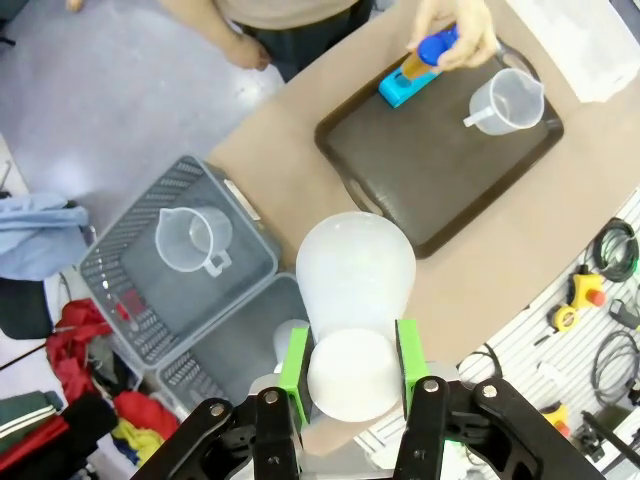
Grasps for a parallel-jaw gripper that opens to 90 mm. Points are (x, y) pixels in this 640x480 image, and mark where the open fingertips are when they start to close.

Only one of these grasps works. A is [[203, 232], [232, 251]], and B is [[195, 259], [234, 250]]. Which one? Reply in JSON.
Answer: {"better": "A", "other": "blocked"}

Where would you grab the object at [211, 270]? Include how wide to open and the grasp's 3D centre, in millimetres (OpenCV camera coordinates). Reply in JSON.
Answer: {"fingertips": [[201, 245], [235, 240]], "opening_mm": 57, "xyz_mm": [-161, -5, 541]}

